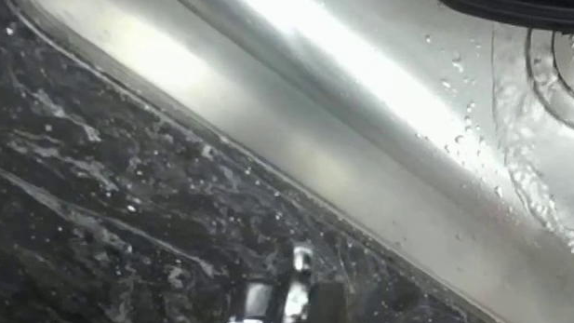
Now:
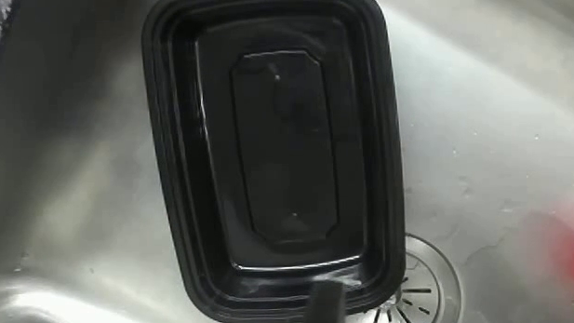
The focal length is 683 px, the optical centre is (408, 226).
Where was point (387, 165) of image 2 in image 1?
out of view
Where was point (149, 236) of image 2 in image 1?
out of view
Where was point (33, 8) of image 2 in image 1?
out of view
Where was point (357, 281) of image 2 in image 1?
out of view
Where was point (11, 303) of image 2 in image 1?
out of view
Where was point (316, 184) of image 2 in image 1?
out of view
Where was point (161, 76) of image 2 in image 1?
out of view
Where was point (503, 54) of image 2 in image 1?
out of view
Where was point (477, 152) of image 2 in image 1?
out of view
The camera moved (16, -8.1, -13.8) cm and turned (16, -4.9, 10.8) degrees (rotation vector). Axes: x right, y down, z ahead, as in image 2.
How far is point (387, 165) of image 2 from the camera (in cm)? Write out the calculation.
Same point in image 1: out of view, so can't triangulate
Estimated depth ≈ 45.1 cm
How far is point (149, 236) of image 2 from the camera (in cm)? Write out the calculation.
Same point in image 1: out of view, so can't triangulate
Estimated depth ≈ 48.9 cm
